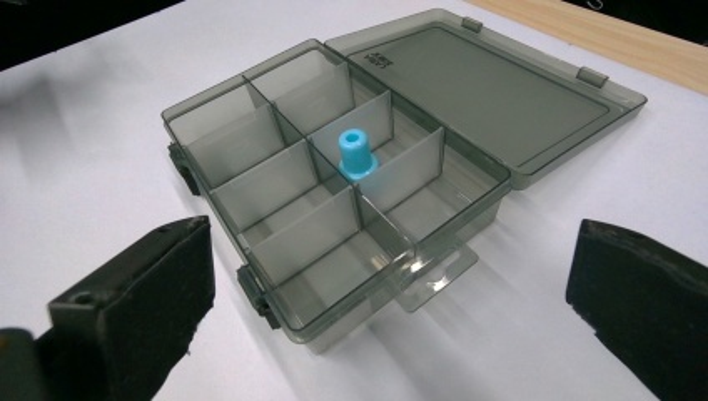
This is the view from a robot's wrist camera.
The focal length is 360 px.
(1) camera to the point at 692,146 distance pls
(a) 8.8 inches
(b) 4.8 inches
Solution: a
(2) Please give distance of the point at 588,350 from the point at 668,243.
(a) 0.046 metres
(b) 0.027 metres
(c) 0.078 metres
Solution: c
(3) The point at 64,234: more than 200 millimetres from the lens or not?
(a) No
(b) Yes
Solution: b
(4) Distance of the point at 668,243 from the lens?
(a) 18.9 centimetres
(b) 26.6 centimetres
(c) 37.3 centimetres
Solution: a
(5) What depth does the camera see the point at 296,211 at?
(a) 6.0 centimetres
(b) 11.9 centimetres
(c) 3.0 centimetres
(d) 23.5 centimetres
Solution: d
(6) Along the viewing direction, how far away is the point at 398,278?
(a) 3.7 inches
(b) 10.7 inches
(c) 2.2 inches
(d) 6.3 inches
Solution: d
